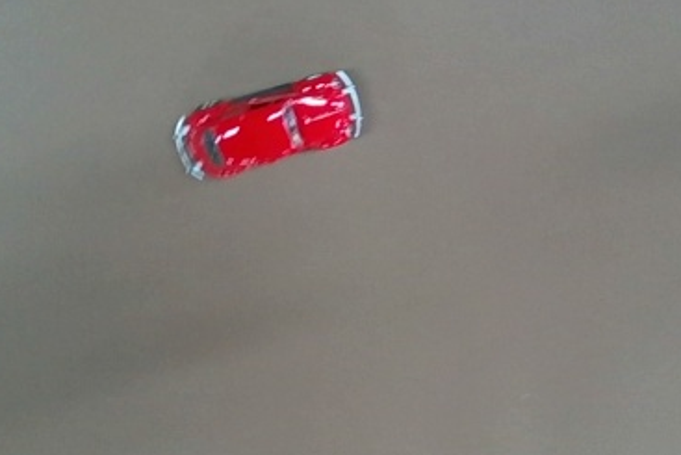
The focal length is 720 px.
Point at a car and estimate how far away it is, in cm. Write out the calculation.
Location: (227, 138)
Edges: (179, 150), (358, 104)
Size in the image = sqrt((358 - 179)^2 + (150 - 104)^2) = 185 px
Physical size: about 12.0 cm
Depth = focal length * physical size / size in the image = 720 * 12.0 / 185 = 46.7 cm
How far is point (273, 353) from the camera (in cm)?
53.1
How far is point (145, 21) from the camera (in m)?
0.434
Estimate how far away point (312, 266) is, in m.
0.508
